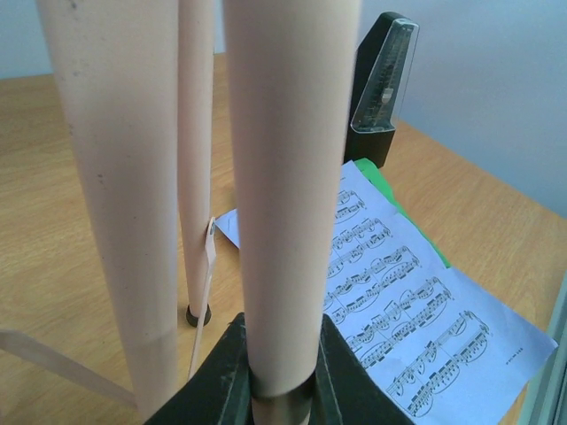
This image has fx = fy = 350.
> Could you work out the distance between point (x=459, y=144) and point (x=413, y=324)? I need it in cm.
Somewhere around 45.2 cm.
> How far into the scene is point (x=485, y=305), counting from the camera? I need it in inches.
Roughly 14.1 in.
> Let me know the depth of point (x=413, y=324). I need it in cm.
That's 33.9 cm.
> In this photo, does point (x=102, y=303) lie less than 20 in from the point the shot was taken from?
Yes.
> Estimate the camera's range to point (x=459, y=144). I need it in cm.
Roughly 65.9 cm from the viewpoint.
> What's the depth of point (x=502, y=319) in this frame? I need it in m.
Estimated at 0.348 m.
